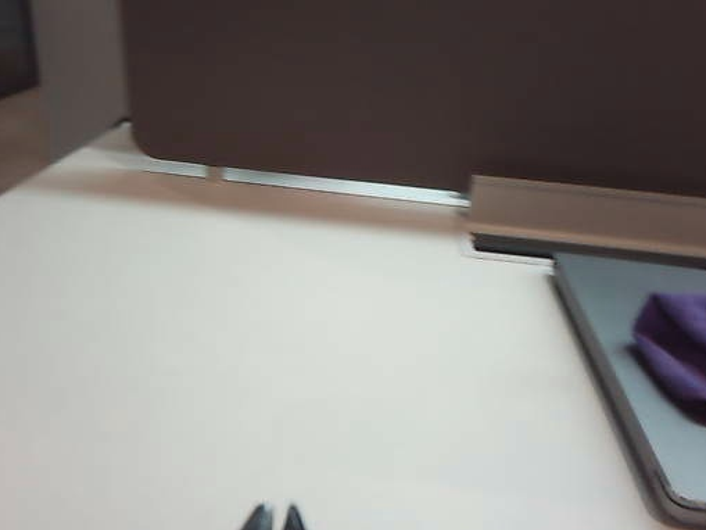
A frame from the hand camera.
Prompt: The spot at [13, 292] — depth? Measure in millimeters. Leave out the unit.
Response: 524

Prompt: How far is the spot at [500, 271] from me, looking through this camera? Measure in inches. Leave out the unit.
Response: 25.3

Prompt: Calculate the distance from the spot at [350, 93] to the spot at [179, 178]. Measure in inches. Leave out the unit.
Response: 10.1

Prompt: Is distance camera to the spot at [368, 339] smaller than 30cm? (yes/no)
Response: No

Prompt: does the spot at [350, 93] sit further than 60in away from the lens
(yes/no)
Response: No

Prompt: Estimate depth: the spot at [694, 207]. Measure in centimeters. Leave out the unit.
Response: 74.5

